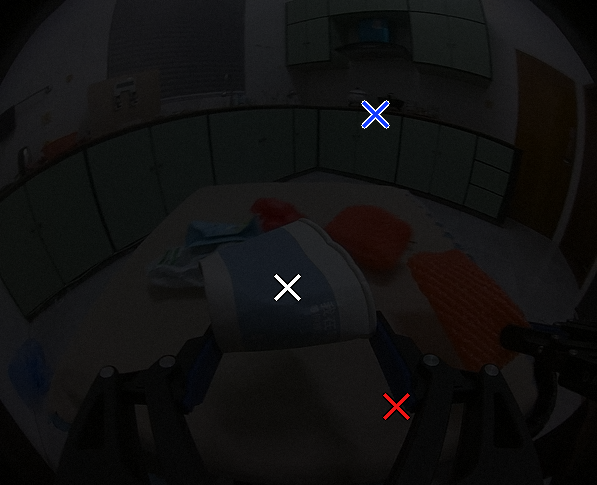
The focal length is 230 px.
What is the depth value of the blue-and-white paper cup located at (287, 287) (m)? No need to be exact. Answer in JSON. {"answer_m": 0.1}
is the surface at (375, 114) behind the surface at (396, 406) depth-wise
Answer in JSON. {"answer": true}
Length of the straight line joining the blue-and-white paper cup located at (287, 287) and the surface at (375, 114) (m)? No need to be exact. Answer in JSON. {"answer_m": 2.3}
